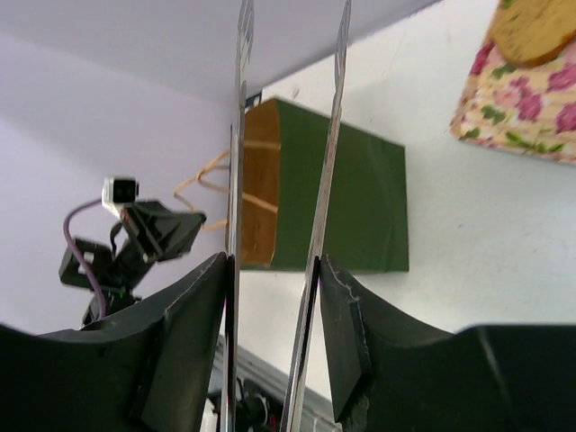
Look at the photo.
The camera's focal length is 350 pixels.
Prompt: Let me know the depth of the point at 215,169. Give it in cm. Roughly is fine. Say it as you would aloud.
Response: one hundred six centimetres

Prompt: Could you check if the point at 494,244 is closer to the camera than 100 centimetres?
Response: yes

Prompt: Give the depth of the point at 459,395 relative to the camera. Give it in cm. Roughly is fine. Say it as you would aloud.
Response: four centimetres

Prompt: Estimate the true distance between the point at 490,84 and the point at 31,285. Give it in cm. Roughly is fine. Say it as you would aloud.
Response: ninety-seven centimetres

